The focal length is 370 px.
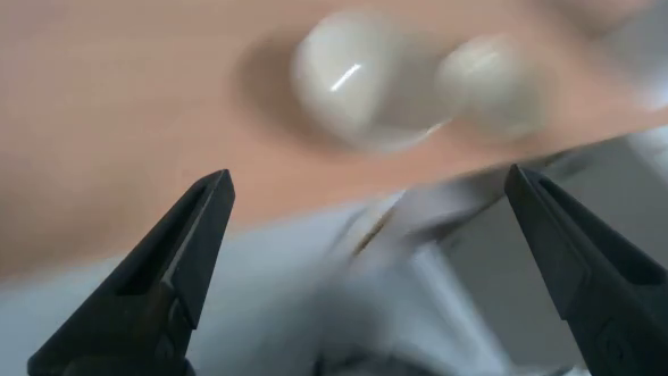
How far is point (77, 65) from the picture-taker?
0.349m

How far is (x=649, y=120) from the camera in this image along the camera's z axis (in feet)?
1.829

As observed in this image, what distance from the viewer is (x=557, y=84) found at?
1.754 ft

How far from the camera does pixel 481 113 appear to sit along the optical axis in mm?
463

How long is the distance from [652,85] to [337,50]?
20.28 inches

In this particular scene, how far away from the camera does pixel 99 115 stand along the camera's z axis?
1.100 feet

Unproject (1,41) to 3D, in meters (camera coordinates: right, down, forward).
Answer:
(-0.291, -0.128, 0.336)

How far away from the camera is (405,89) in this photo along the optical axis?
1.284 ft

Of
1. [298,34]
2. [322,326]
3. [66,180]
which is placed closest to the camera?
[66,180]

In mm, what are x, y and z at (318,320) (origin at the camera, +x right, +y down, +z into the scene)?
(-43, 377, 1049)

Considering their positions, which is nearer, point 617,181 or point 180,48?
point 180,48

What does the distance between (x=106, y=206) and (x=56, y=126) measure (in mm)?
85

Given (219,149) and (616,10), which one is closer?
(219,149)

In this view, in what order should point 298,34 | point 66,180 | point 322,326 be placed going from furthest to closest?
point 322,326, point 298,34, point 66,180

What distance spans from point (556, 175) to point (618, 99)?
0.188 metres

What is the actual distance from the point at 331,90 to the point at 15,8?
0.980ft

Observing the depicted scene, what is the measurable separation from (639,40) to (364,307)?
880 mm

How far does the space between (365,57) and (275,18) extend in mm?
126

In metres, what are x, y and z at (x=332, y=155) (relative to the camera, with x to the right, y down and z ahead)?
(-0.001, -0.033, 0.381)

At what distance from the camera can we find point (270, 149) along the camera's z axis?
36.7 centimetres

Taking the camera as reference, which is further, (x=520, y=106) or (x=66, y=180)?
(x=520, y=106)

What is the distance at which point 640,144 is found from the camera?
1.881 ft

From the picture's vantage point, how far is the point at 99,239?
0.956 feet
